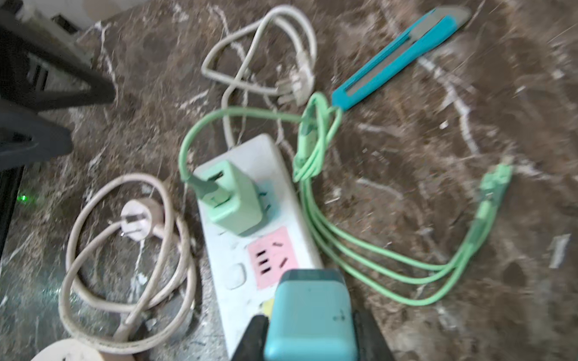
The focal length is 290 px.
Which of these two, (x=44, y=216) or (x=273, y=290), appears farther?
(x=44, y=216)

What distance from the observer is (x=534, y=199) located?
0.206 m

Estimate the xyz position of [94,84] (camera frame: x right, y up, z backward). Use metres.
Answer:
(-0.142, 0.067, -0.222)

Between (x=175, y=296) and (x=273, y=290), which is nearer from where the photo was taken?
(x=273, y=290)

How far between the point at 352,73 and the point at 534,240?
0.682 feet

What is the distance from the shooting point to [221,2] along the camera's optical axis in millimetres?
405

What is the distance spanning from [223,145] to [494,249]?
0.258 metres

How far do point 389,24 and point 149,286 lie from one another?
33.9 cm

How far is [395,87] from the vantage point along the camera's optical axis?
0.900ft

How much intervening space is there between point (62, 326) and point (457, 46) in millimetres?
453

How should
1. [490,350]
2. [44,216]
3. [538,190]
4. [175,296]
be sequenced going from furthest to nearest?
1. [44,216]
2. [175,296]
3. [538,190]
4. [490,350]

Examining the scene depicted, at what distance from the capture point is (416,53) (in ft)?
0.884

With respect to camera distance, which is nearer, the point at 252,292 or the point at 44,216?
the point at 252,292

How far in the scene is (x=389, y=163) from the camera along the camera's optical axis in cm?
24.9

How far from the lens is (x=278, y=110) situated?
30.8 centimetres

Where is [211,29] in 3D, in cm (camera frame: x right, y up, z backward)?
(-10.3, 19.3, -39.0)

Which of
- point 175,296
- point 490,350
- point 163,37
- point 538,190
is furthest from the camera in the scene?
point 163,37

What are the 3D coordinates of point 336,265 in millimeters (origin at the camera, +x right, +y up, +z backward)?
(39, -63, -234)

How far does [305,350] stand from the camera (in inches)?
3.04

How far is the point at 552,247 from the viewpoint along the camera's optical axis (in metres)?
0.193

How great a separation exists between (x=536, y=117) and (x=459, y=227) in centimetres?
11.3

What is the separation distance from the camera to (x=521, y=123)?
0.226 m
